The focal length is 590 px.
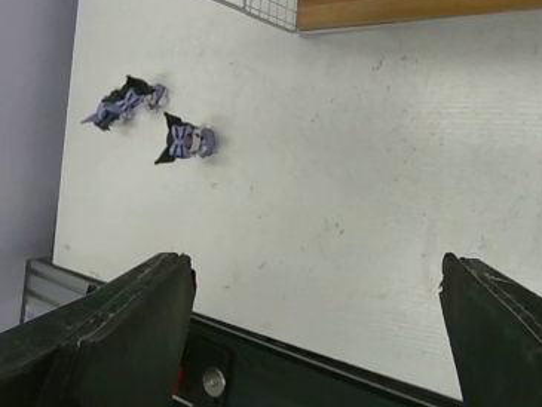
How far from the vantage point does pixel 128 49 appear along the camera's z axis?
28.25 inches

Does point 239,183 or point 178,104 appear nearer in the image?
point 239,183

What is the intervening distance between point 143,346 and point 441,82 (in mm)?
411

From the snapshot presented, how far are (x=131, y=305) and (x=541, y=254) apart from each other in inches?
15.26

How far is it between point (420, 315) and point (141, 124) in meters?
0.40

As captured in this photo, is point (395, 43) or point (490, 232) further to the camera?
point (395, 43)

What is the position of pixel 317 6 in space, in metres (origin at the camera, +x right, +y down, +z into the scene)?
(0.043, -0.181, 0.525)

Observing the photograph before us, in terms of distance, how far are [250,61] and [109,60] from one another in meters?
0.24

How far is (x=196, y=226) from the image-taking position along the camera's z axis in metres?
0.65

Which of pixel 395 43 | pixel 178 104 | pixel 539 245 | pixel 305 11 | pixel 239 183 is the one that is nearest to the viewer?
pixel 539 245

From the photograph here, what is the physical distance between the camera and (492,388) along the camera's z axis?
0.10 meters

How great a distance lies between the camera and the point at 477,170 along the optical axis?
448mm

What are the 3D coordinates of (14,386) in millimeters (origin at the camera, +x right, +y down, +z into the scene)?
(-27, 20, 67)

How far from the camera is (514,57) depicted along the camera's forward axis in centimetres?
42.7

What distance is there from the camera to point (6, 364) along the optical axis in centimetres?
7.4

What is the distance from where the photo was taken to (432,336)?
0.48 m

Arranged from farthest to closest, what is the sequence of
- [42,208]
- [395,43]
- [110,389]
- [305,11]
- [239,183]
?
[42,208], [239,183], [305,11], [395,43], [110,389]

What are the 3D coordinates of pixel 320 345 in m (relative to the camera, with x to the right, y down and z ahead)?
(0.046, 0.129, 0.546)

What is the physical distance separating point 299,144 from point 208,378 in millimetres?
261

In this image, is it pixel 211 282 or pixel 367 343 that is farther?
pixel 211 282

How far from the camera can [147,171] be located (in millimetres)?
696

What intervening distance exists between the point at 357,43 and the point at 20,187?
52.4cm

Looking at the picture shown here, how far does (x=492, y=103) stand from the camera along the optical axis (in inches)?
17.29
